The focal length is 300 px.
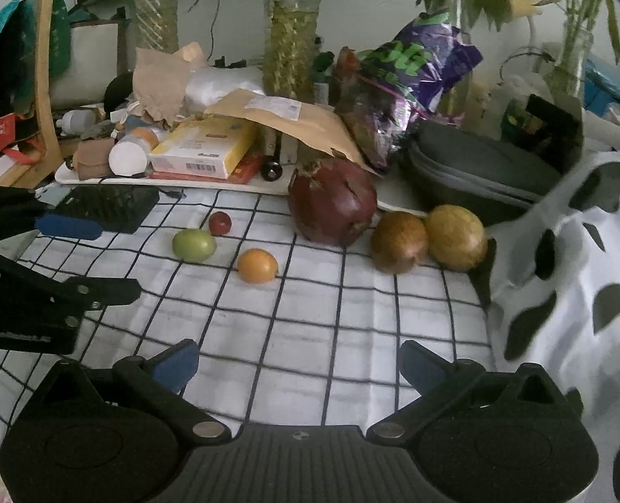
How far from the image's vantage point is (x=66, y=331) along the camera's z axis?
10.6 cm

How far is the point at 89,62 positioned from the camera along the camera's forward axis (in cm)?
59.5

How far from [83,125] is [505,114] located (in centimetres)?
97.9

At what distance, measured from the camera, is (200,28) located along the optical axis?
2.441 ft

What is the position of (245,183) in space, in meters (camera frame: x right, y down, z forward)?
(-0.071, -0.077, 0.331)

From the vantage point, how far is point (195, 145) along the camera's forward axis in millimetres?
336

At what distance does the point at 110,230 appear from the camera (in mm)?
276

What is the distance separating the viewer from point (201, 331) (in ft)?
0.675

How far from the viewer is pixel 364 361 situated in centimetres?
19.6

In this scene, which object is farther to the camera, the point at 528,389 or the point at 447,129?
the point at 447,129

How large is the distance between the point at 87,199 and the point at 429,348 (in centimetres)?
39.2

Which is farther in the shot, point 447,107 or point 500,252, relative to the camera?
point 447,107

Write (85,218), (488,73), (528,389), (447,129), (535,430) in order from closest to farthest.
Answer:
1. (535,430)
2. (528,389)
3. (85,218)
4. (447,129)
5. (488,73)

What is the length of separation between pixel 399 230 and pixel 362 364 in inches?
4.37

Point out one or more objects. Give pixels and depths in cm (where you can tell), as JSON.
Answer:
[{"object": "small red fruit", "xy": [221, 223], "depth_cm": 27.1}, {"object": "large dark red fruit", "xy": [331, 200], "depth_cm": 23.6}, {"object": "green fruit", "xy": [194, 245], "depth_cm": 24.0}, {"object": "cow-print cloth", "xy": [570, 270]}, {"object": "orange fruit", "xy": [257, 266], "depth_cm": 23.0}, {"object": "grey case", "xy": [480, 176], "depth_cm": 24.9}]

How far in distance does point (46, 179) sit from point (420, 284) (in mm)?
933

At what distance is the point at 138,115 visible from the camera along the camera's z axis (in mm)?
315

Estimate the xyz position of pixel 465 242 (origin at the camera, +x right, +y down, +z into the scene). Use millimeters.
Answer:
(131, -9, 235)
